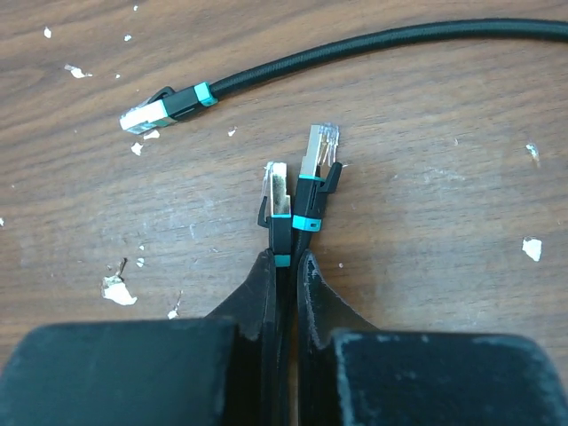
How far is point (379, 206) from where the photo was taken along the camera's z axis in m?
0.149

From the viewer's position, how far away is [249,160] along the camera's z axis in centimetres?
15.7

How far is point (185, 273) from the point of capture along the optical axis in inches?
6.49

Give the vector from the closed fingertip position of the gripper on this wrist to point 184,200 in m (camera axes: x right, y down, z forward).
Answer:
(-0.049, -0.026, 0.014)

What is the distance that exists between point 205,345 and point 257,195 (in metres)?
0.126

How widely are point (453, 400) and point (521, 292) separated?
0.138 m

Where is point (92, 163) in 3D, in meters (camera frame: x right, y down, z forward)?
(-0.098, -0.027, 0.171)

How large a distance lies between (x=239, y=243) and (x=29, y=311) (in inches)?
4.76

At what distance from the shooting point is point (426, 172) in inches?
5.70

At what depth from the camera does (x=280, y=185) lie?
0.491ft

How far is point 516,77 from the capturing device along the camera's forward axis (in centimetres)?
13.7

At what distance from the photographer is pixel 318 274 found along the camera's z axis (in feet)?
0.379

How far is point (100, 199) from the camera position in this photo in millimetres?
171

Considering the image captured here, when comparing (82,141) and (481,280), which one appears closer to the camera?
(481,280)

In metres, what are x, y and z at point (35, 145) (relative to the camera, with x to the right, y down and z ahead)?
(-0.130, -0.037, 0.176)

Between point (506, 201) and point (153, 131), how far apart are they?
15.8cm

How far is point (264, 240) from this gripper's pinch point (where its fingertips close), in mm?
16

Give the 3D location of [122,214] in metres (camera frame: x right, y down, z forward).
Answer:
(-0.082, -0.002, 0.169)

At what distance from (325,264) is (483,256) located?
2.56 inches

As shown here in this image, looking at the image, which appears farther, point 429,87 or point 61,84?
point 61,84

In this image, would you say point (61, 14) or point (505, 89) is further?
point (61, 14)

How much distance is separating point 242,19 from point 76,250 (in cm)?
13.7

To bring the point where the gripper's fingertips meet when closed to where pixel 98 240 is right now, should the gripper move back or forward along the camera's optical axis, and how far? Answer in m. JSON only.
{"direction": "forward", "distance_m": 0.022}

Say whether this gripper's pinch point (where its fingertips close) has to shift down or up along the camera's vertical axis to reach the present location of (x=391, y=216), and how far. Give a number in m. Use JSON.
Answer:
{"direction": "up", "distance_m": 0.019}

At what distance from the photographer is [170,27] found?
0.527 feet
